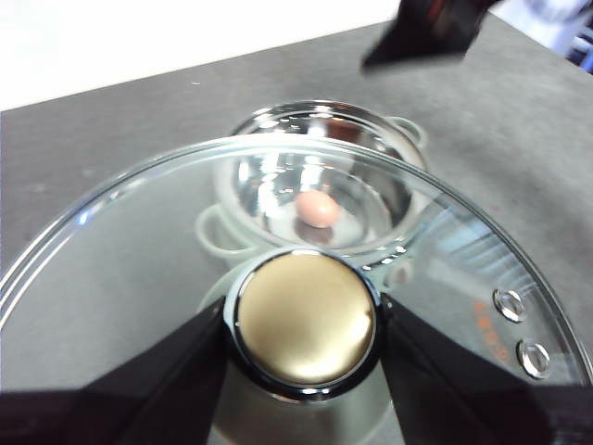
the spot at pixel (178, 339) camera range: 4 inches
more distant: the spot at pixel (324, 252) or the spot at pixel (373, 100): The spot at pixel (373, 100)
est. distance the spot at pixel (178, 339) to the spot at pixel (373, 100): 29 inches
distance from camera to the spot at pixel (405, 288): 18 inches
